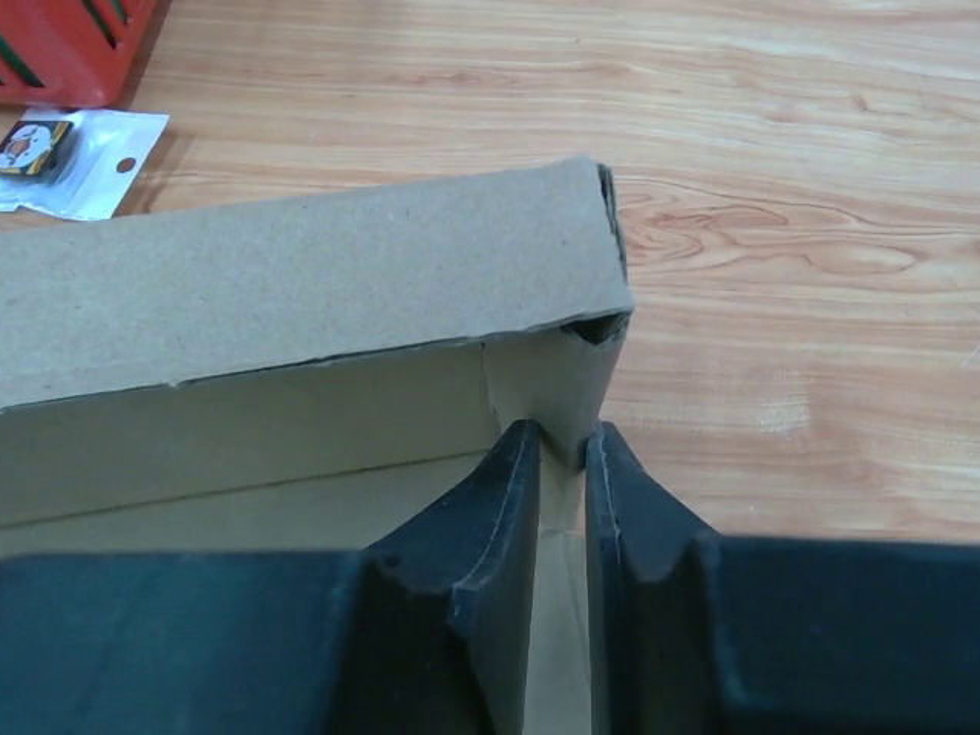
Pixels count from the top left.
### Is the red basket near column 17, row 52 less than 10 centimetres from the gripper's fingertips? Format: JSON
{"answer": false}

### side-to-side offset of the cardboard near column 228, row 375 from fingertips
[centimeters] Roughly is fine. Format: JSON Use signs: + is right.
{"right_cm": -4}

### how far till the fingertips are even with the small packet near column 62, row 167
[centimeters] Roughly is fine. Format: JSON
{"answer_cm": 13}

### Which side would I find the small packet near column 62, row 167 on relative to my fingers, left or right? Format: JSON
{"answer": "left"}

